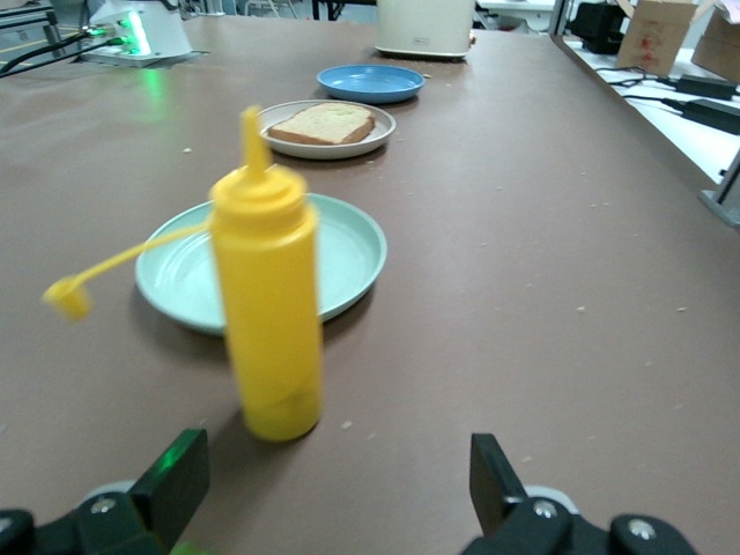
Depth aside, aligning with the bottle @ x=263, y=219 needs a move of 0.031 m left and 0.081 m up.
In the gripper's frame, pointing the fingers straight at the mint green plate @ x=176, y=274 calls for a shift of 0.145 m left and 0.041 m up.
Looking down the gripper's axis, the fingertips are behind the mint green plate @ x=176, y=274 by 0.203 m.
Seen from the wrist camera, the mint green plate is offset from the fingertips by 0.145 m left.
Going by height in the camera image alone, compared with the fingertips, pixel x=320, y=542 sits lower.
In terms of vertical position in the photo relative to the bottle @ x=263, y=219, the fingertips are further down.
